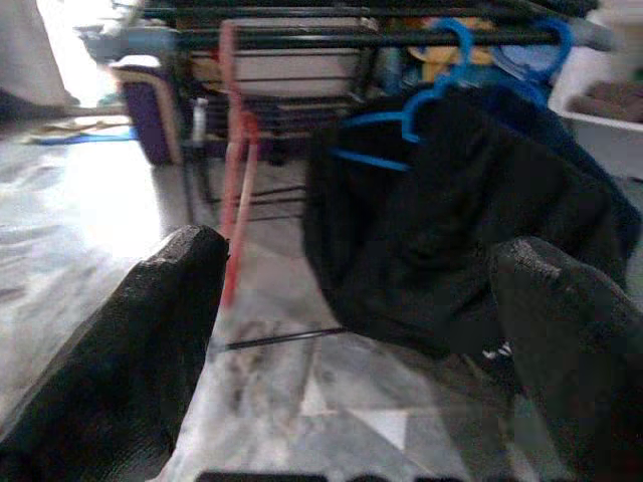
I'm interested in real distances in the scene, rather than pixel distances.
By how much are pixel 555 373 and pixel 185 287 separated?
72 mm

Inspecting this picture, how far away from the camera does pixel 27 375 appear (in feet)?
3.347

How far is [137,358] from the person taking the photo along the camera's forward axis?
6.1 cm

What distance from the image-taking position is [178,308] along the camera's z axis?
2.82 inches

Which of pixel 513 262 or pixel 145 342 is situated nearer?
pixel 145 342

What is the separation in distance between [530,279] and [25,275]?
1618 mm

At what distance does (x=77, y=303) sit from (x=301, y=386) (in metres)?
0.744

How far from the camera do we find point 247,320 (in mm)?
1185

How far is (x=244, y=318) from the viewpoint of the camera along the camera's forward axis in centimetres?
119.2

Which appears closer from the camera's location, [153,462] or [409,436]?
[153,462]

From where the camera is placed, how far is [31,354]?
1075mm

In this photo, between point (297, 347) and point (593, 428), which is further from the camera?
point (297, 347)

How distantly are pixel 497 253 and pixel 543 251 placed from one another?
1.4 cm

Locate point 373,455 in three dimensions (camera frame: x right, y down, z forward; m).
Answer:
(0.115, 0.475, 0.881)

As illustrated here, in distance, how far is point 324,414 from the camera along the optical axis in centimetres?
95.3

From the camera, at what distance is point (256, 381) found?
3.352 feet

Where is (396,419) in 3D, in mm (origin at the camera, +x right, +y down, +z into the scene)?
(177, 425, 944)

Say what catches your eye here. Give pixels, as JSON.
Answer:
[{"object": "black garment", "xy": [472, 231]}]
